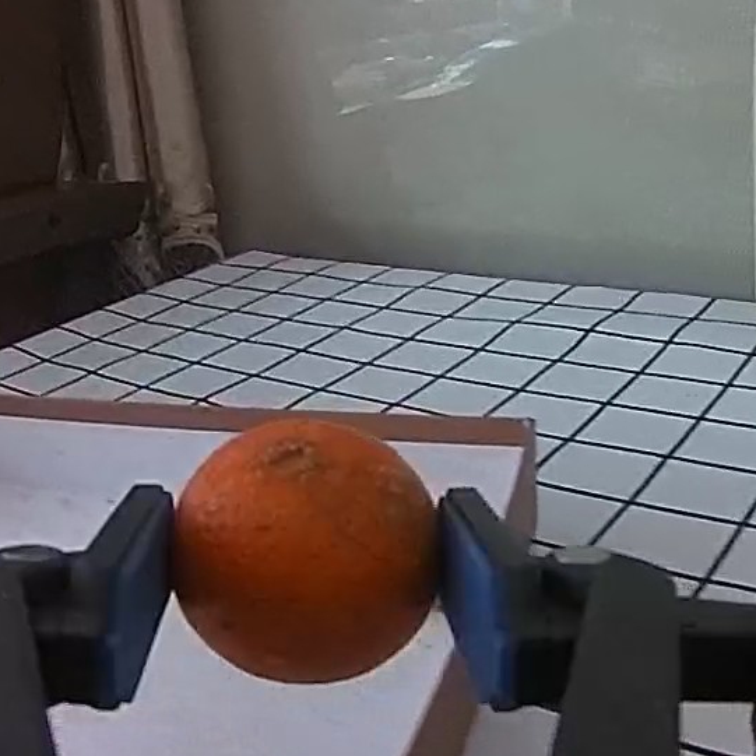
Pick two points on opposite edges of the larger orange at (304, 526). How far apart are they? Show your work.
Actual span ≈ 3.3 cm
Edges: (304, 419), (304, 682)
Apparent span = 682 - 419 = 263 px
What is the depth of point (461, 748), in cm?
25.6
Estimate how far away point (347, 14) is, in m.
0.747
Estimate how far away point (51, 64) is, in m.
0.804
